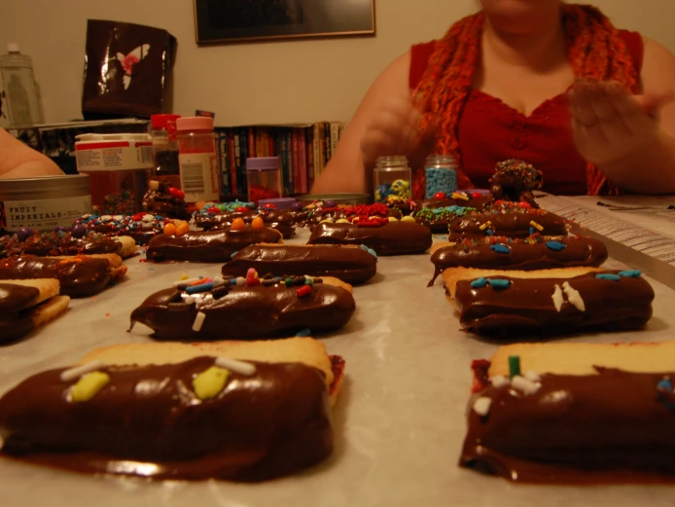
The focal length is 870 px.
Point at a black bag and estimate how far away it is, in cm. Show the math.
Pixel: (125, 69)
Edges: (103, 118), (145, 26)
Apparent span = sqrt((145 - 103)**2 + (118 - 26)**2) = 101 px
Real span ~ 19.1 cm
Depth = focal length * real span / apparent span = 870 * 19.1 / 101 = 164.5 cm
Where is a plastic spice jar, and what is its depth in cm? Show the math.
Pixel: (198, 160)
Edges: (194, 117), (201, 201)
Apparent span = sqrt((201 - 194)**2 + (201 - 117)**2) = 84 px
Real span ~ 10.7 cm
Depth = focal length * real span / apparent span = 870 * 10.7 / 84 = 110.8 cm
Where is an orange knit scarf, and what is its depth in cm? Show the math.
Pixel: (464, 60)
Edges: (423, 103), (625, 47)
Apparent span = sqrt((625 - 423)**2 + (103 - 47)**2) = 210 px
Real span ~ 31.4 cm
Depth = focal length * real span / apparent span = 870 * 31.4 / 210 = 130.1 cm
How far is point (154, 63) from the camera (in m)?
1.654
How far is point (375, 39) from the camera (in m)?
1.643
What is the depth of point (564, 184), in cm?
128.7
